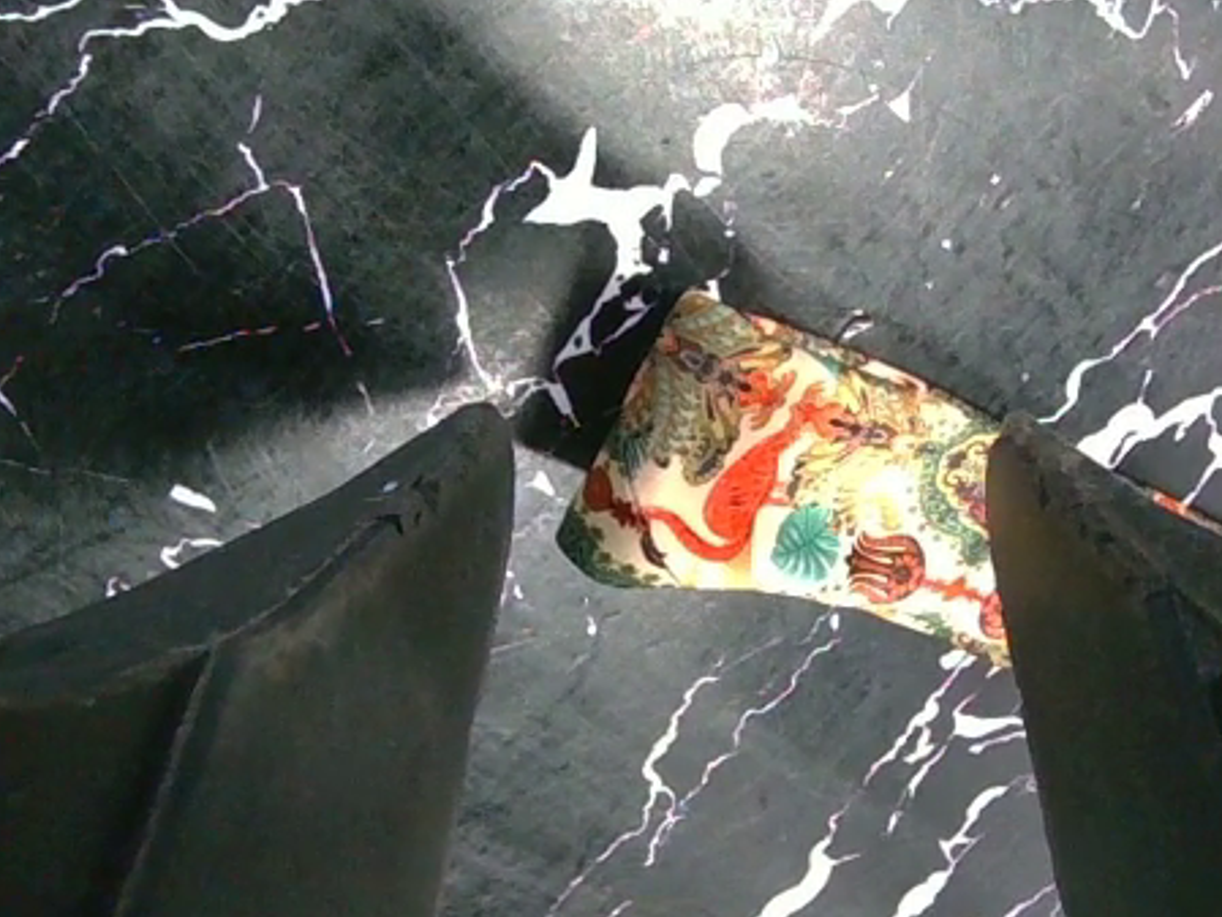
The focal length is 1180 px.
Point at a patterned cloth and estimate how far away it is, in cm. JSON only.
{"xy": [787, 474], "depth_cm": 16.0}
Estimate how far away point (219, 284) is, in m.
0.140
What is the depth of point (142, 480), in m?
0.146
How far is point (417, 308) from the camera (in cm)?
15.2
